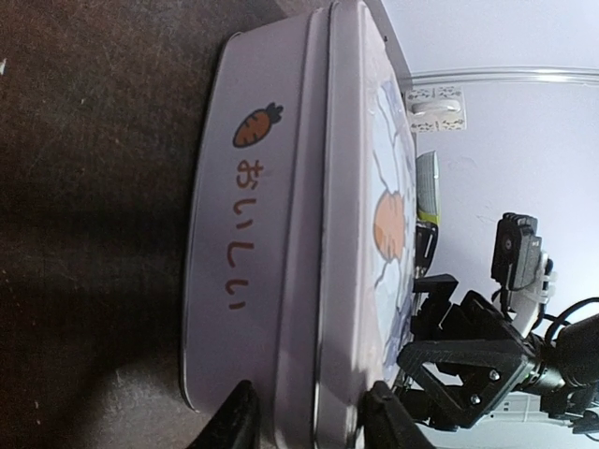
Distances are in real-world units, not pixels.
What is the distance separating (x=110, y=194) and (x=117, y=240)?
0.049 ft

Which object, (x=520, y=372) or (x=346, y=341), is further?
(x=520, y=372)

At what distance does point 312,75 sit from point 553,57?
0.851 metres

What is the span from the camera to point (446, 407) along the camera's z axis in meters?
0.169

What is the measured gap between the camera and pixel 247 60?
0.112m

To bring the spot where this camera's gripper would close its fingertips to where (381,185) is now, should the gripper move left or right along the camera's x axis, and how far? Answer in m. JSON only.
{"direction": "right", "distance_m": 0.024}

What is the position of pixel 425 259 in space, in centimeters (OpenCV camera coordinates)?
(15.7, 3.4, 40.1)

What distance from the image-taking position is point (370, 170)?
0.291 feet

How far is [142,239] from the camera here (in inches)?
3.83

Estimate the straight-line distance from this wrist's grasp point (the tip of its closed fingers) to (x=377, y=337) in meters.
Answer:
0.030

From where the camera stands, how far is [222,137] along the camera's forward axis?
110mm

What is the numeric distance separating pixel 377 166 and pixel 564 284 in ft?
2.532

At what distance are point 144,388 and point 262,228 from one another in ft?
0.238

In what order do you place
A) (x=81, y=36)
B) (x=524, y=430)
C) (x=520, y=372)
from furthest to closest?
(x=524, y=430) > (x=520, y=372) > (x=81, y=36)

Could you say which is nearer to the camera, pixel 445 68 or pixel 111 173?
pixel 111 173

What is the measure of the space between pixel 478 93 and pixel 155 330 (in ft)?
2.914

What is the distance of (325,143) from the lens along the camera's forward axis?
0.295 ft

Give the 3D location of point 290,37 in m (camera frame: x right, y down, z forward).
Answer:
(-0.007, -0.075, 0.105)

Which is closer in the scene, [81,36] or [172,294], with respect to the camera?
[81,36]

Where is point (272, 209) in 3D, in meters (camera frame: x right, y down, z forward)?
(-0.011, -0.008, 0.095)

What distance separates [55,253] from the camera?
2.71 inches

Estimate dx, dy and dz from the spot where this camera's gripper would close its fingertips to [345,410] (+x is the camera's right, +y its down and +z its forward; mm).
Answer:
(9, -5, -17)

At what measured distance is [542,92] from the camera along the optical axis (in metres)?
0.616

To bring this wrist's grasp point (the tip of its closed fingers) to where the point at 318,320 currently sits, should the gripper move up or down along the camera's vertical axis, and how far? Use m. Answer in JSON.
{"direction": "up", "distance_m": 0.030}

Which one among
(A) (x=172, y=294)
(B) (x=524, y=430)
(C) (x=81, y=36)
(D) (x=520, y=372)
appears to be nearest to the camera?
(C) (x=81, y=36)

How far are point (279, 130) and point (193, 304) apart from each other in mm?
66

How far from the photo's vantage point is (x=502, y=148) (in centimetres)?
67.1
